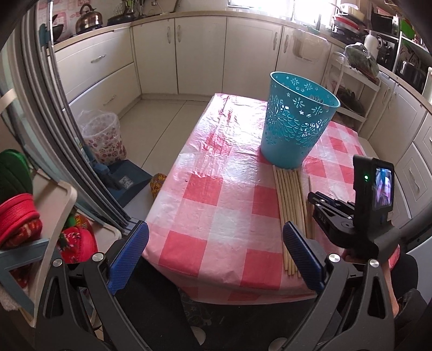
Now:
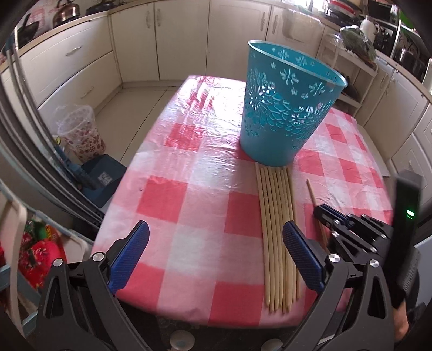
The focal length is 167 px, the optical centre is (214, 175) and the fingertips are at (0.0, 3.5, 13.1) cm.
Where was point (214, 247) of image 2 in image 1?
[245, 224]
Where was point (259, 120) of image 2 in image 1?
[277, 132]
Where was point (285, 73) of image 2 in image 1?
[296, 100]
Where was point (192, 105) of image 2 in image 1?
[221, 119]
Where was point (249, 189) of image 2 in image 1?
[269, 184]
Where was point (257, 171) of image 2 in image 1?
[274, 172]
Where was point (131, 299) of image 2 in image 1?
[176, 266]
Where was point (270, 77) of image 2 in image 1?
[286, 102]
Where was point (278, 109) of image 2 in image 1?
[291, 125]
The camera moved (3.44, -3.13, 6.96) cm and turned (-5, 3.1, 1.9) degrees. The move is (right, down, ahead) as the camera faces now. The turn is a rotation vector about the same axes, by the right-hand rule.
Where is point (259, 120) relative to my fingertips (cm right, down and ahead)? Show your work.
Match in image 1: (277, 132)
Lens distortion: small
With the camera's turn undone = (277, 132) rotated by (5, -3.1, -1.9) degrees = (267, 115)
Parallax in x = 267 - 259 = 8 px, too small to triangulate
Depth by eye ≈ 19.3 cm
Right of the camera ≈ 5.5 cm
Down from the camera ≈ -6.9 cm
From the fingertips = (right, down, depth) - fingertips = (5.5, -6.9, 19.3) - (0.0, 3.5, 13.1) = (5.5, -10.4, 6.2) cm
Is that point where the fingertips would close? no
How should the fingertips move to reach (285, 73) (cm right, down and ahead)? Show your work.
Match in image 1: (296, 100)
Lens distortion: too large to triangulate
Depth by eye ≈ 12.5 cm
Right of the camera ≈ 6.6 cm
Down from the camera ≈ -9.6 cm
From the fingertips = (right, down, depth) - fingertips = (6.6, -9.6, 12.5) - (0.0, 3.5, 13.1) = (6.6, -13.1, -0.6) cm
Is that point where the fingertips would close? no
